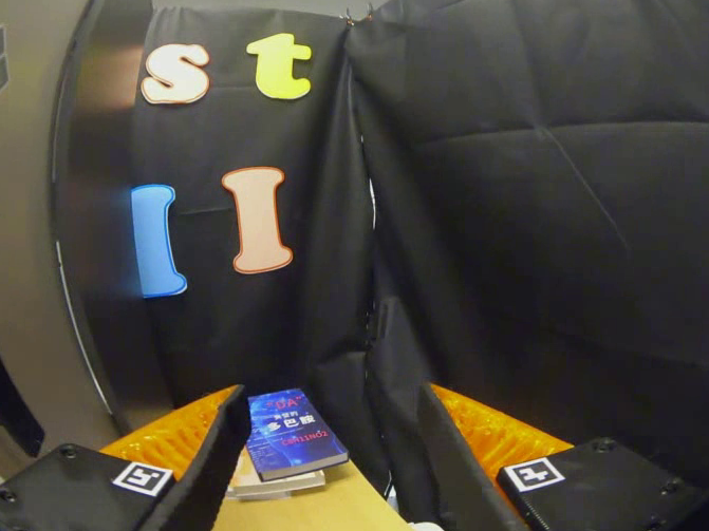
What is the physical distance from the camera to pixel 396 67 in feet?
2.398

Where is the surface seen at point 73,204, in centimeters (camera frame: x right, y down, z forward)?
(-28.1, -6.6, 24.9)

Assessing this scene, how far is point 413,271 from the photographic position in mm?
836

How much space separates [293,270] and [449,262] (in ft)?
1.451

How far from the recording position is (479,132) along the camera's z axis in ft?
1.905

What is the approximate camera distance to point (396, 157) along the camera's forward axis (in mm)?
810

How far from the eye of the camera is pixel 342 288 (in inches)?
38.33

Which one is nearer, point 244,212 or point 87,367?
point 87,367

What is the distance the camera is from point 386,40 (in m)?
0.749

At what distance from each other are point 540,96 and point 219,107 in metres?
0.771

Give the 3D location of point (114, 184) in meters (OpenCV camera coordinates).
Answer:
(-0.359, -0.135, 0.403)

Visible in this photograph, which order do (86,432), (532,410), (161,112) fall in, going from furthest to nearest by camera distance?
(161,112) > (532,410) > (86,432)

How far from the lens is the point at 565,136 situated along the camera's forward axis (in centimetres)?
43.7

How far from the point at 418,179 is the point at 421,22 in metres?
0.475

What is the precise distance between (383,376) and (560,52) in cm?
98.9

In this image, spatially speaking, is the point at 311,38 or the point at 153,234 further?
the point at 311,38

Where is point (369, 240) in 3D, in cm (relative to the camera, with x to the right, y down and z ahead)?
(4.2, -8.1, 95.4)

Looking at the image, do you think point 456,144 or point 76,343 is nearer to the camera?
point 76,343

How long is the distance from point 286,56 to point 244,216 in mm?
583

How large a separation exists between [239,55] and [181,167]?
425 millimetres

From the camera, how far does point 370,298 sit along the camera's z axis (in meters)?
0.996

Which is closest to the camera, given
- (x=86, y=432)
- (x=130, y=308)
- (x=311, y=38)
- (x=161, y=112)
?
(x=86, y=432)

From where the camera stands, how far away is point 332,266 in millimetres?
976
